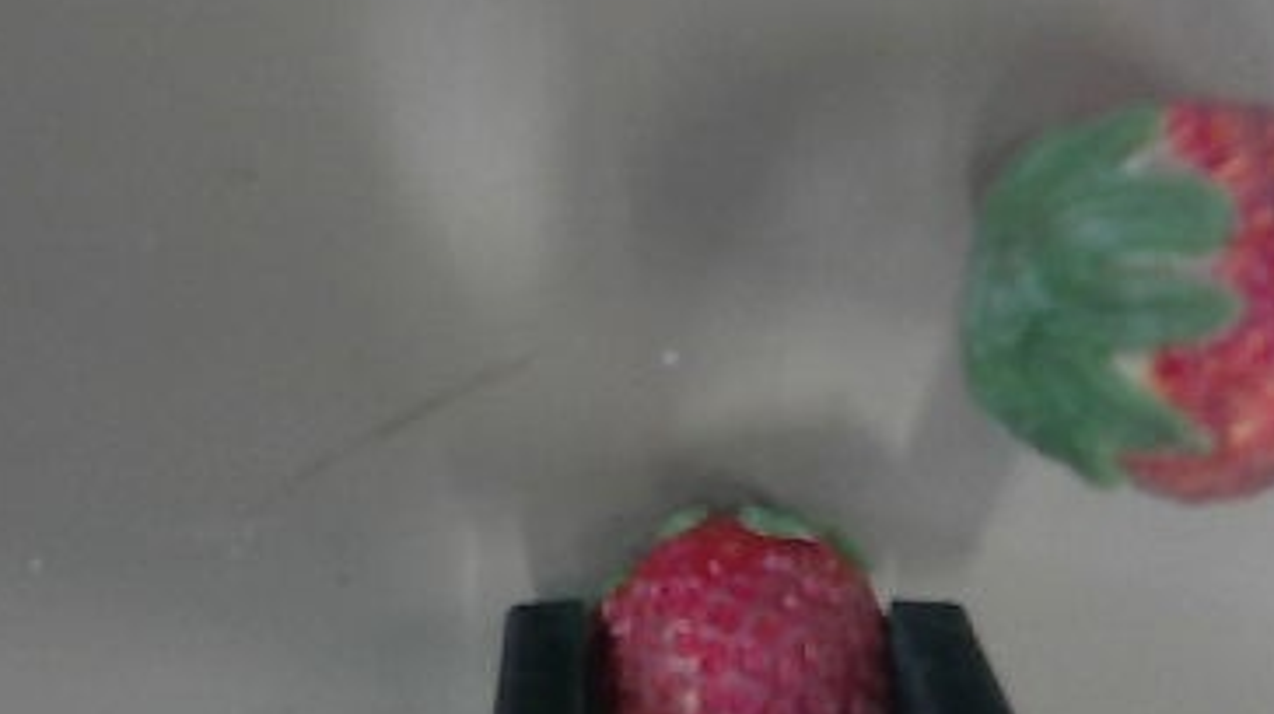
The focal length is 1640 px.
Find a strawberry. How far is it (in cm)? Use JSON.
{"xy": [1181, 281], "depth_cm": 11.7}
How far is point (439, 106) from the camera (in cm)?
12.2
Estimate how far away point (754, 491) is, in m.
0.155
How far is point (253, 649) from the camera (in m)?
0.156
